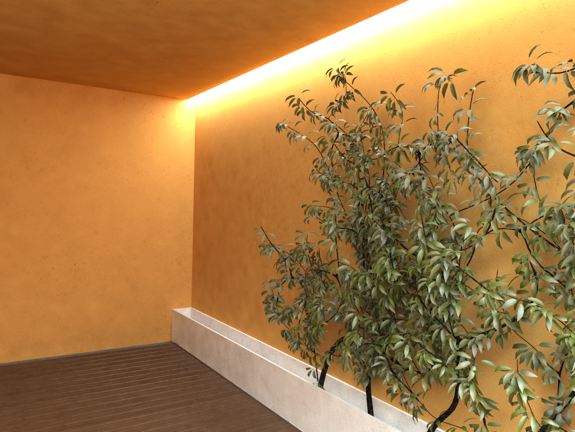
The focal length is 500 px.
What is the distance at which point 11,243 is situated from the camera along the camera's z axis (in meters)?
5.22

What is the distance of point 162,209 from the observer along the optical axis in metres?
6.08

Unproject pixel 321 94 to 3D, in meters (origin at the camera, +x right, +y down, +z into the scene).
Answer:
(0.28, -0.98, 4.03)

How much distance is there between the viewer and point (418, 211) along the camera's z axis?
2486 mm

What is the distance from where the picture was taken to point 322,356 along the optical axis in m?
3.19

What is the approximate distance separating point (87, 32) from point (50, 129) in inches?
76.8

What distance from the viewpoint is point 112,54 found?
4.37 meters

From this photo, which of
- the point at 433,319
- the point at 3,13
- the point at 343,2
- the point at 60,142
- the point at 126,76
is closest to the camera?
the point at 433,319

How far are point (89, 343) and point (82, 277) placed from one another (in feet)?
2.53

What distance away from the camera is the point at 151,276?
604 centimetres

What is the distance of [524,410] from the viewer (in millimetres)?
2234

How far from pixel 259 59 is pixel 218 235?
2122 mm

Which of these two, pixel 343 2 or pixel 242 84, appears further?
pixel 242 84

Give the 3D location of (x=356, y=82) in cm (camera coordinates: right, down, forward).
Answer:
(51, -98, 367)

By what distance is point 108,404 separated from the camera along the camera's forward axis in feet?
13.7

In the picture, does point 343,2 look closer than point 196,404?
Yes

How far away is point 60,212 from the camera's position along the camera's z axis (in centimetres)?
547

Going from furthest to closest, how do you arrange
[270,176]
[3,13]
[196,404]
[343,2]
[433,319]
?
[270,176]
[196,404]
[3,13]
[343,2]
[433,319]

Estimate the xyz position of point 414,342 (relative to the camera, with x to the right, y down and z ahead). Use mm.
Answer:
(697, 694, 2728)

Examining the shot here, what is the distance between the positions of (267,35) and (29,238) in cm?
342

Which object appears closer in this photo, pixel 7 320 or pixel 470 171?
pixel 470 171

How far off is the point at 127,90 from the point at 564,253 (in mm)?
4994

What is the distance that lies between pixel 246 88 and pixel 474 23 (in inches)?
108
